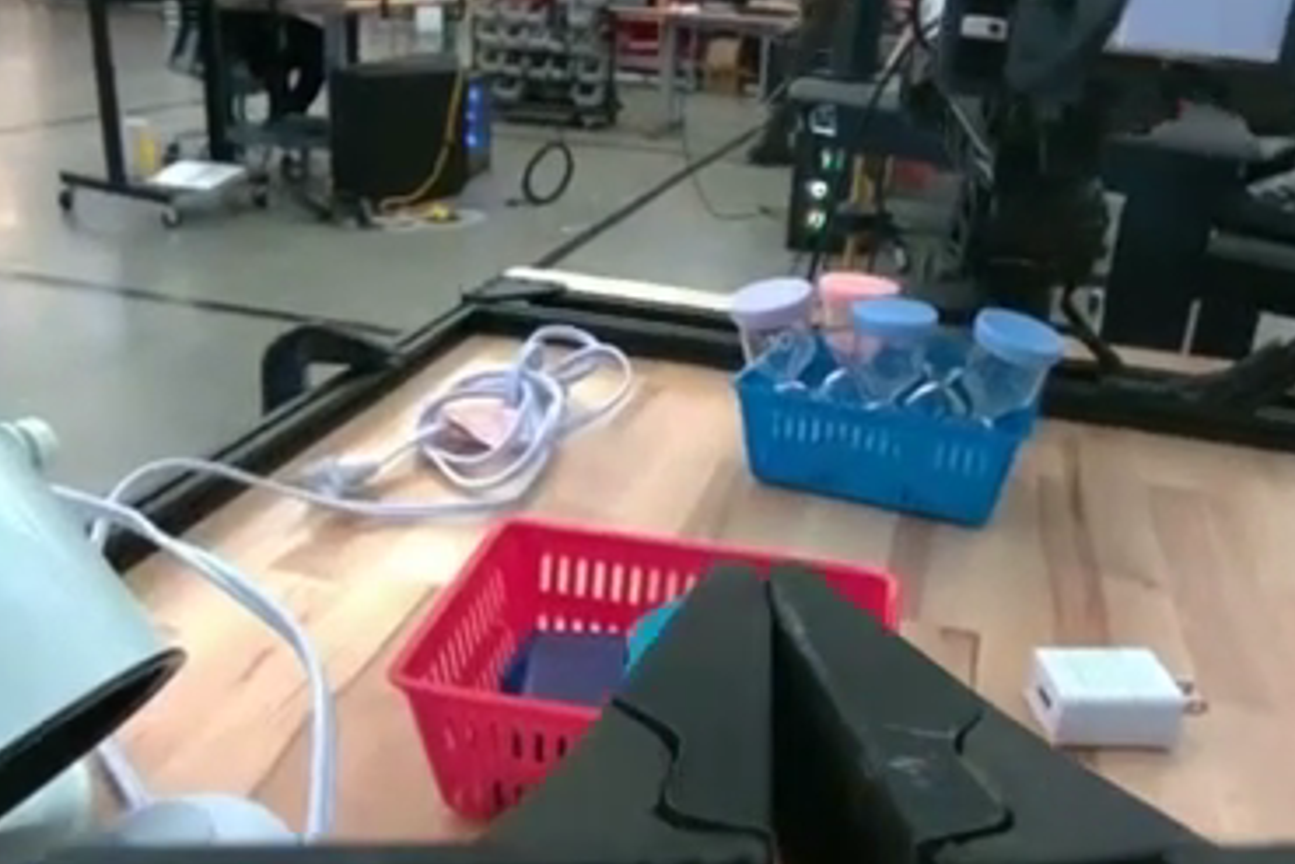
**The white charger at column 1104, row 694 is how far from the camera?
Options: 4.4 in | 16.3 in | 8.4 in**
16.3 in

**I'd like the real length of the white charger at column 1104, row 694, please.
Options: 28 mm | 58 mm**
58 mm

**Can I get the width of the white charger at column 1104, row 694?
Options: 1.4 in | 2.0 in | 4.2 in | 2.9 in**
1.4 in

